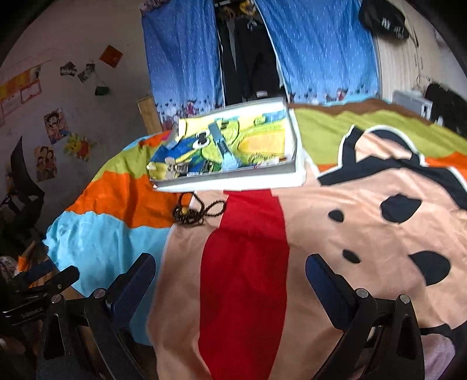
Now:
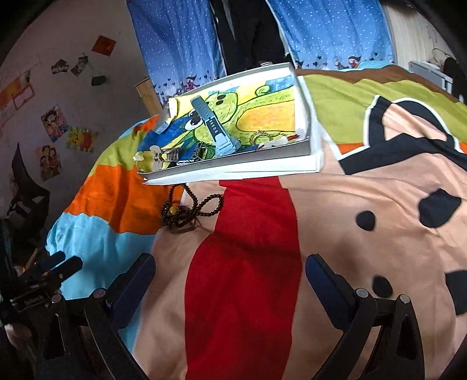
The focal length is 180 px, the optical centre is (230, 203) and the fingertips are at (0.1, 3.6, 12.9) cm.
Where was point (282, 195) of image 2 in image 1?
[274, 201]
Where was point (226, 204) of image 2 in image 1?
[229, 208]
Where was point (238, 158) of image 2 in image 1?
[239, 173]
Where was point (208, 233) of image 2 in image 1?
[214, 228]
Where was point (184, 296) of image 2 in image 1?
[199, 272]
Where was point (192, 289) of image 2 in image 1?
[205, 268]
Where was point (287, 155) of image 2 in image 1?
[277, 172]
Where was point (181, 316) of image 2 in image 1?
[197, 288]
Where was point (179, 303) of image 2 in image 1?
[195, 278]
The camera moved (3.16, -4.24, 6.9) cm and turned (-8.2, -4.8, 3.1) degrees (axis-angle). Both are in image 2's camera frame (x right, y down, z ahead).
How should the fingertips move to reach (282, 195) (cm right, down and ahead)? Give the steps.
Same point in image 1: (274, 201)
Lens distortion: small
Without the rotation = (274, 201) rotated by (8.2, 4.8, -3.1) degrees = (290, 172)
Disparity in y = 172 − 195 = -23 px
Pixels from centre = 172 − 203 = -31 px
Depth = (focal length × move down − pixels from centre × move ahead) / disparity = (180 × (-4.24) − (-31) × 6.9) / (-23) = (-763.2 − (-213.9)) / (-23) = -549.3 / (-23) = 23.9 cm
Right of the camera ≈ 7.2 cm
Down from the camera ≈ -1.1 cm
From the fingertips = (right, down, depth) − fingertips = (7.2, -1.1, 23.9) − (0.1, 3.6, 12.9) = (7.1, -4.7, 11.0) cm
If I closed now, would that point be between the fingertips? no
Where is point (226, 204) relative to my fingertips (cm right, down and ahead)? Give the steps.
Same point in image 1: (229, 208)
Lens distortion: small
Without the rotation = (229, 208) rotated by (8.2, 4.8, -3.1) degrees = (244, 182)
Disparity in y = 182 − 204 = -22 px
Pixels from centre = 182 − 203 = -21 px
Depth = (focal length × move down − pixels from centre × move ahead) / disparity = (180 × (-4.24) − (-21) × 6.9) / (-22) = (-763.2 − (-144.9)) / (-22) = -618.3 / (-22) = 28.1 cm
Right of the camera = (x − centre x) × depth / focal length = (226 − 230) × 28.1 / 180 = -0.6 cm
Down from the camera = (y − centre y) × depth / focal length = (204 − 203) × 28.1 / 180 = 0.2 cm
From the fingertips = (right, down, depth) − fingertips = (-0.6, 0.2, 28.1) − (0.1, 3.6, 12.9) = (-0.7, -3.4, 15.2) cm
If I closed now, would that point be between the fingertips? no
